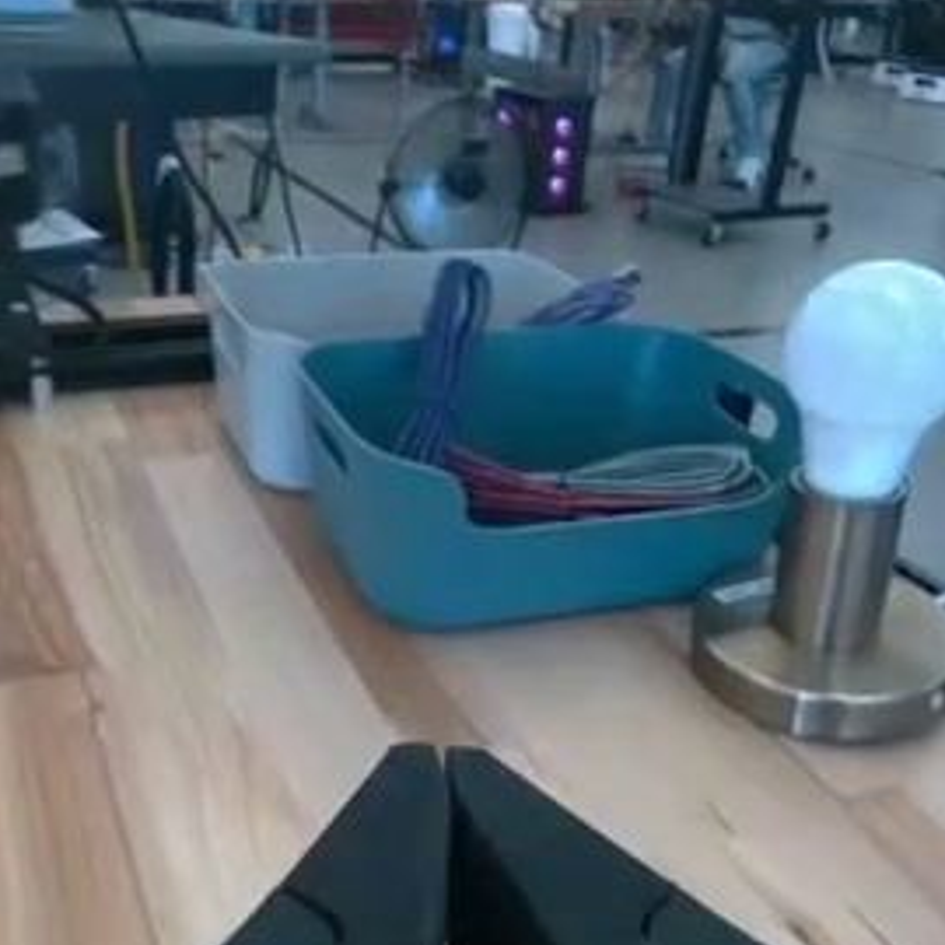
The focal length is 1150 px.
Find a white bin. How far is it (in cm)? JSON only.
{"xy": [288, 306], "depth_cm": 63.8}
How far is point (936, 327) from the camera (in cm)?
35.3
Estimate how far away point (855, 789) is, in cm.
37.9
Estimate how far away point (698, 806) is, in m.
0.37
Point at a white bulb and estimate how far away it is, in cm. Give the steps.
Location: (880, 344)
Endpoints: (880, 264), (880, 498)
Size in the image = 498 - 264 = 234 px
True size ~ 7.6 cm
Depth = focal length * true size / size in the image = 1150 * 7.6 / 234 = 37.4 cm
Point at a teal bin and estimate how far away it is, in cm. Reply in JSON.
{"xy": [586, 393], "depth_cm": 55.7}
